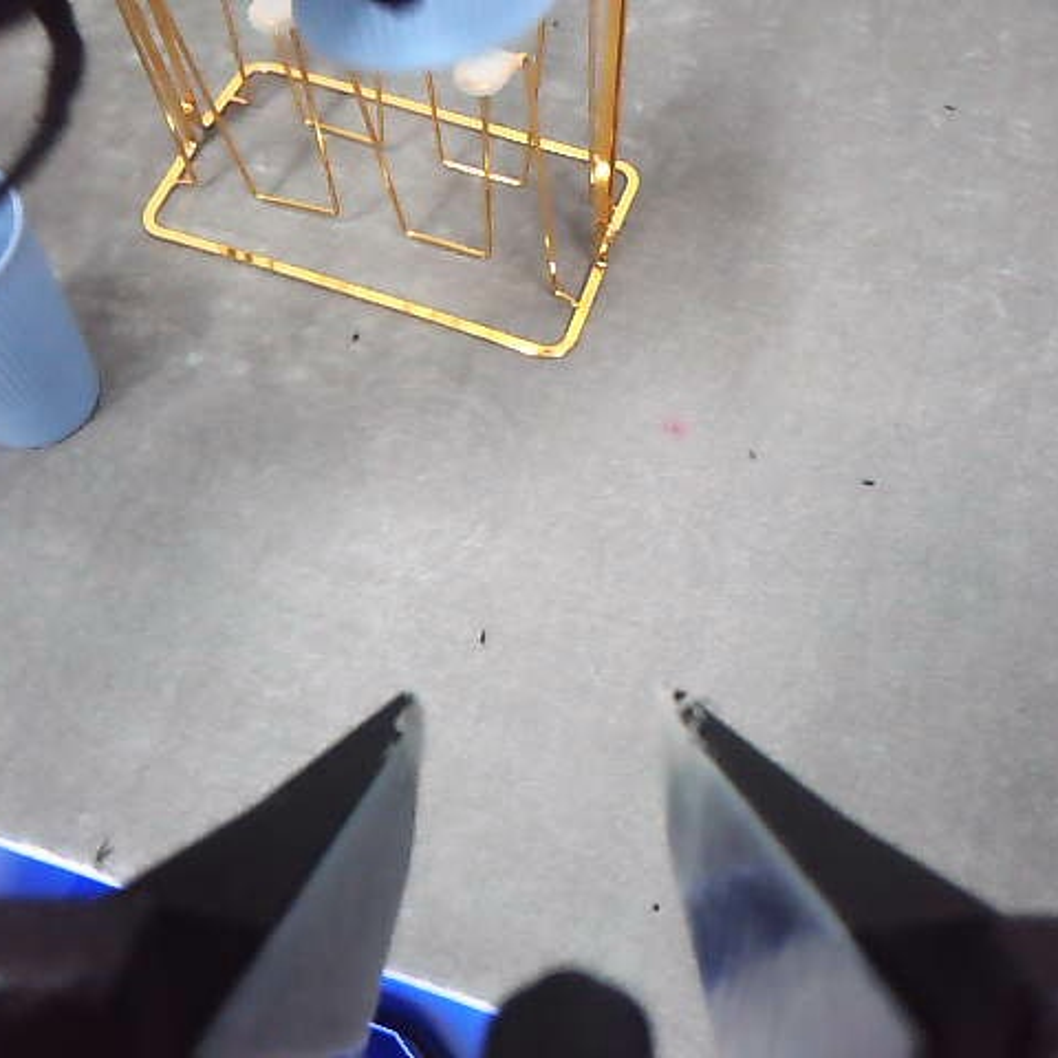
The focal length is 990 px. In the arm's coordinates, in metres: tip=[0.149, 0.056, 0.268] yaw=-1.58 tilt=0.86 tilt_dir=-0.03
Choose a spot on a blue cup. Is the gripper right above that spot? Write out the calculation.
Blue cup: pixel (378, 34)
Spot straight below the gripper: (527, 934)
Offset right in the picture: about -0.047 m
Offset up in the picture: about 0.197 m
Picture right, in the arm's axes = (cos(yaw), sin(yaw)) = (cos(-1.58), sin(-1.58)) = (-0.009, -1.000)
Picture up, in the arm's axes = (-sin(yaw), cos(yaw)) = (1.000, -0.009)
Move = offset right * picture right + offset up * picture up = -0.047 * (-0.009, -1.000) + 0.197 * (1.000, -0.009) = (0.197, 0.045) m
New position = tip + move = (0.149, 0.056) + (0.197, 0.045) = (0.346, 0.101) m
Distance to move = sqrt(0.197^2 + 0.045^2) = 0.202 m
Lined up (within 0.02 m)? 0.202 >= 0.02, so no
